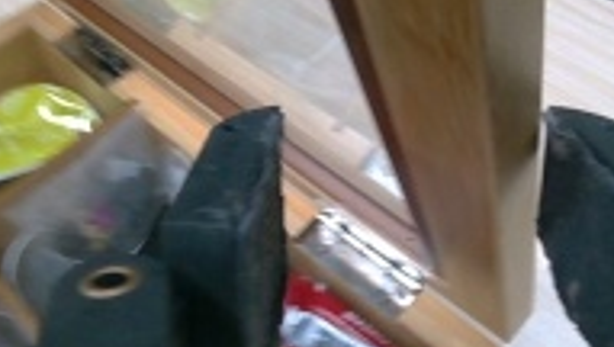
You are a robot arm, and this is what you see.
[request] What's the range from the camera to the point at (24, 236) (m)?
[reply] approx. 0.223 m
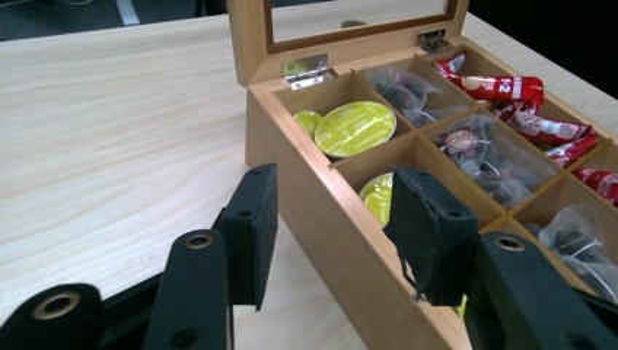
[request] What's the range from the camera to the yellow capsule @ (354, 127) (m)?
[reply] approx. 0.203 m
